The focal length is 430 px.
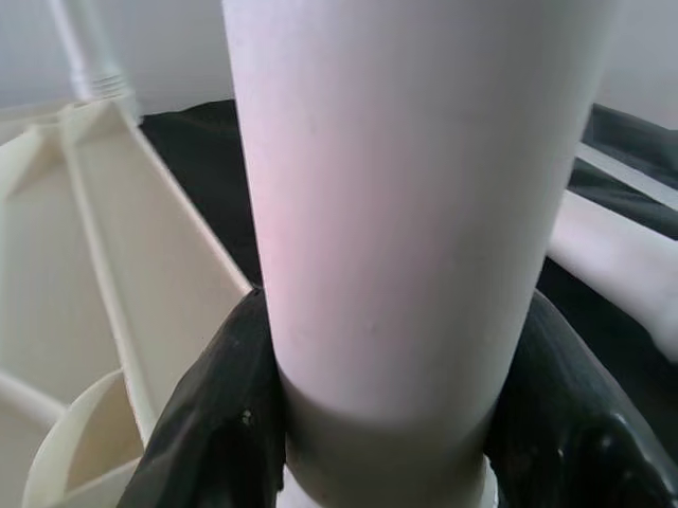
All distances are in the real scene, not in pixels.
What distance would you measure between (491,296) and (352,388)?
0.072 feet

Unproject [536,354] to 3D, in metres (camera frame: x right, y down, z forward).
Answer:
(0.028, 0.015, 0.061)

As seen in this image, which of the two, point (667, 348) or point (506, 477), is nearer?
point (506, 477)

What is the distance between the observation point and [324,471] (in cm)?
6.8

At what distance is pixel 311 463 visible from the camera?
6.8 cm

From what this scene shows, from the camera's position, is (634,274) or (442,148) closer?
(442,148)

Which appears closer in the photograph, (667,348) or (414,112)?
(414,112)

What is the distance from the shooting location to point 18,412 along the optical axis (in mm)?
160

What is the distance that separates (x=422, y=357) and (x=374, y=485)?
26 mm

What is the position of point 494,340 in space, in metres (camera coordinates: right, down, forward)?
(0.020, 0.012, 0.056)

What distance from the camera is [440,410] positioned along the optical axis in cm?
5.8

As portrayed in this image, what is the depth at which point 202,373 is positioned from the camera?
0.062 m

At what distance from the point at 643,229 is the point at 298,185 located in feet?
0.786

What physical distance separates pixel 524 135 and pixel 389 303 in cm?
2.5

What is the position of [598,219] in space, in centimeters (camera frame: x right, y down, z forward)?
(14.6, -1.5, 24.0)

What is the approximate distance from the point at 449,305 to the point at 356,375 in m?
0.015

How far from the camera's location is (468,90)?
47 millimetres

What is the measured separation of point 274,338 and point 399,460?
2.5 centimetres

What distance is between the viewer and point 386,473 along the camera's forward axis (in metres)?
0.064

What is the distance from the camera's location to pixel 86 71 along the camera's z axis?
0.437 meters

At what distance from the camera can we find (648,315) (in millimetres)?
206
